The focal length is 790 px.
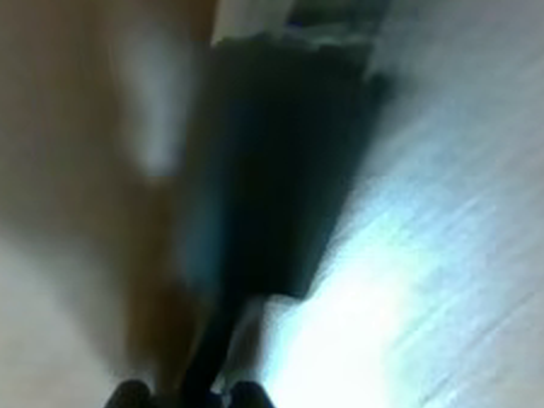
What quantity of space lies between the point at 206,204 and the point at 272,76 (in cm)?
1.5

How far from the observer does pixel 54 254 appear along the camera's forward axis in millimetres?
79

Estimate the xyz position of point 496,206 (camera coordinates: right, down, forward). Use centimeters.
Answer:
(2.0, 0.0, 7.5)

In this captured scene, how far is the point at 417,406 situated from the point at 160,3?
6.1 centimetres

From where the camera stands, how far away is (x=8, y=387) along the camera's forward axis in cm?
9.6

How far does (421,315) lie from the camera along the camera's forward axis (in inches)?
3.37

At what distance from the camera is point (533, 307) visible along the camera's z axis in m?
0.09

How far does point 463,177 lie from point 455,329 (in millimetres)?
22

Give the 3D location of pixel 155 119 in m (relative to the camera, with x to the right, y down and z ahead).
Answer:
(-0.010, -0.007, 0.066)

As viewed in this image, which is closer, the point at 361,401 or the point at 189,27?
the point at 189,27

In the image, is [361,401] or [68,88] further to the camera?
[361,401]

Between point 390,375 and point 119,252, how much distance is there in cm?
3.5

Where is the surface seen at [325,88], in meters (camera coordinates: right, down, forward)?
(0.004, -0.010, 0.065)

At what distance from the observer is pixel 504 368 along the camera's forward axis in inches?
3.66

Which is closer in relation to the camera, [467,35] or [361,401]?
[467,35]

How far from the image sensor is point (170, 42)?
61 millimetres

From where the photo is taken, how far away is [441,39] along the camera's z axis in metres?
0.06

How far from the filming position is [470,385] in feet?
0.31

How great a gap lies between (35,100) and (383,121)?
0.03m

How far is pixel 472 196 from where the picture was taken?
7.4 cm
